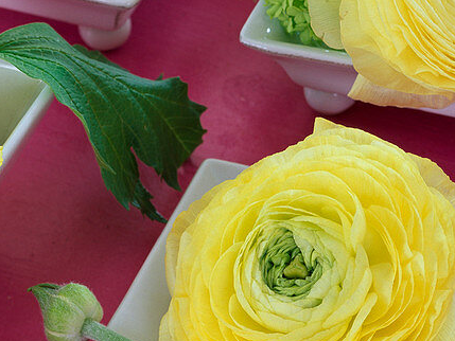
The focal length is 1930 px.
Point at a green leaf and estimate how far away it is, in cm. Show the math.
Position in the image: (112, 109)
Edges: (10, 30), (179, 165)
Size in pixels = √((179 − 10)² + (165 − 30)²) = 216 px
Actual size ≈ 6.5 cm
Distance from the camera = focal length × actual size ÷ size in pixels = 1930 × 6.5 ÷ 216 = 58.1 cm
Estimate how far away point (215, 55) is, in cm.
65.2
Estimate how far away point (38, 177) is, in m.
0.615
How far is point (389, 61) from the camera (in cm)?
55.5
